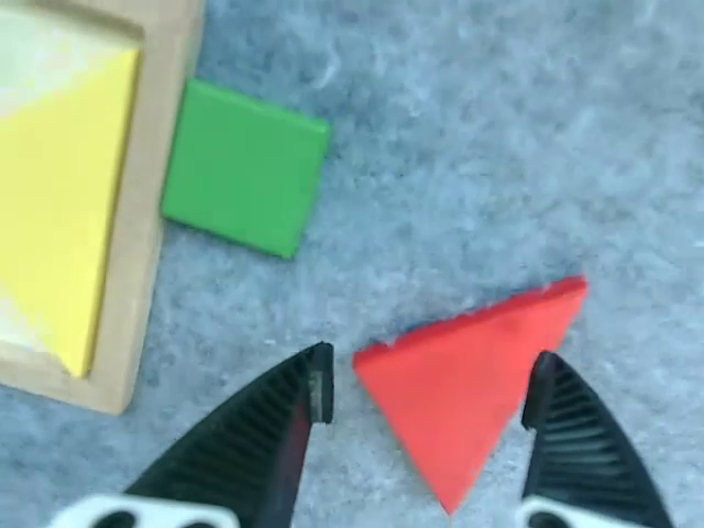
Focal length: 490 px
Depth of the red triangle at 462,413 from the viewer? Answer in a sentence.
The depth of the red triangle at 462,413 is 142mm.

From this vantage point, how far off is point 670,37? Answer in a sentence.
Measured from the camera, point 670,37 is 115mm away.

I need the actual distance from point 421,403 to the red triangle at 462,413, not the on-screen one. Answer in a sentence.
Measured in 3D, the distance from point 421,403 to the red triangle at 462,413 is 12mm.

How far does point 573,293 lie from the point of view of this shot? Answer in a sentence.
Seen from the camera, point 573,293 lies at a depth of 130mm.

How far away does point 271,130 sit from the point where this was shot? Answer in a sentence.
Along the camera's viewing axis, point 271,130 is 115mm out.

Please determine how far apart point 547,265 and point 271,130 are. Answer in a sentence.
The real-world distance between point 547,265 and point 271,130 is approximately 80mm.

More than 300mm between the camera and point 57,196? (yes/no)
No

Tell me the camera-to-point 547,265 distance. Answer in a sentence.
In this image, the depth of point 547,265 is roughly 134mm.

